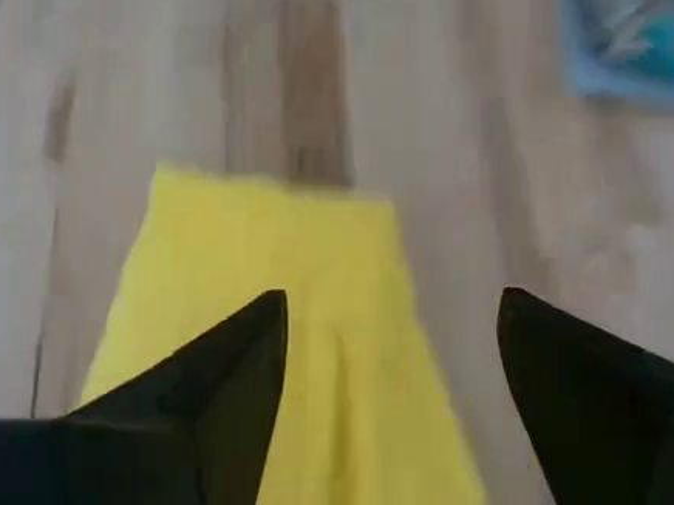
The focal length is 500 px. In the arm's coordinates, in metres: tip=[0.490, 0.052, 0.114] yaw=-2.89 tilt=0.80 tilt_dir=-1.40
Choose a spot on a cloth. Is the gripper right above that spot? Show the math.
Cloth: at (339, 281)
Going straight down, the gripper lands at: (356, 381)
Gap right in the picture ≈ -0.008 m
Gap up in the picture ≈ 0.042 m
Picture right, in the arm's axes = (cos(yaw), sin(yaw)) = (cos(-2.89), sin(-2.89)) = (-0.969, -0.249)
Picture up, in the arm's axes = (-sin(yaw), cos(yaw)) = (0.249, -0.969)
Move = gap right × picture right + gap up × picture up = -0.008 × (-0.969, -0.249) + 0.042 × (0.249, -0.969) = (0.018, -0.039) m
Target = tip + move = (0.490, 0.052) + (0.018, -0.039) = (0.508, 0.013) m
Length of the move = √(0.018² + (-0.039)²) = 0.043 m
Lined up (within 0.02 m)? 0.043 ≥ 0.02, so no
